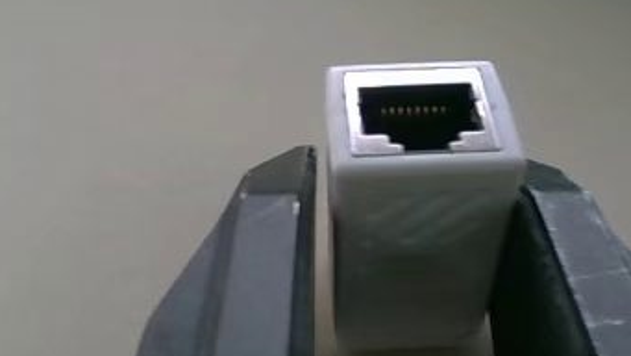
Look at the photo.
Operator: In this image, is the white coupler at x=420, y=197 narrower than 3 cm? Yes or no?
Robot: yes
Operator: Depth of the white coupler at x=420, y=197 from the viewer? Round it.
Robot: about 8 cm
